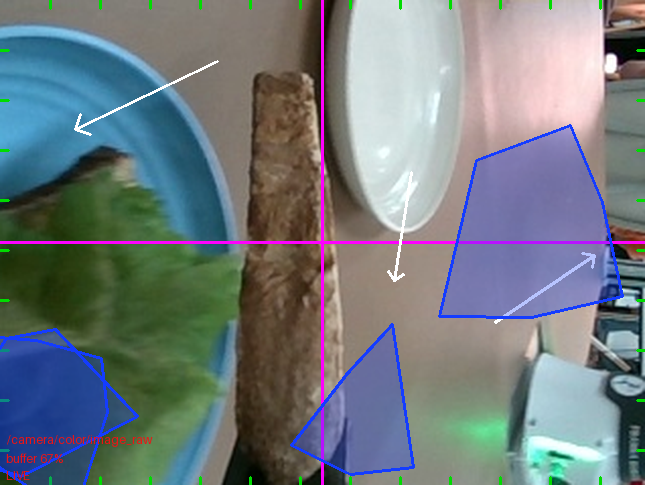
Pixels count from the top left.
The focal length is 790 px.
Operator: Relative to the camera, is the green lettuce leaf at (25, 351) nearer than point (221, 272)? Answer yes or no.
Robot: Yes.
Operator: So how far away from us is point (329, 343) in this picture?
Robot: Point (329, 343) sits about 5.5 inches away.
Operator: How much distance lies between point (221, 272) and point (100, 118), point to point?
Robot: roughly 2.8 inches
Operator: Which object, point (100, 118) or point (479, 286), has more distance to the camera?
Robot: Point (479, 286) is the more distant one.
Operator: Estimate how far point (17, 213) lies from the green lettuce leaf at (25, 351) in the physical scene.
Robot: It's about 1.8 inches.
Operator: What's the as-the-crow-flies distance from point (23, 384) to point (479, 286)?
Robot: That's roughly 23.5 inches.
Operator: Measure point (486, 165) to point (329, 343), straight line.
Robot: Straight line: 26.0 inches.
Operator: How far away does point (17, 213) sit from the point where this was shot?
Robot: The camera is 9.7 inches from point (17, 213).
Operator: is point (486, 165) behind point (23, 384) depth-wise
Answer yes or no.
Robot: Yes.
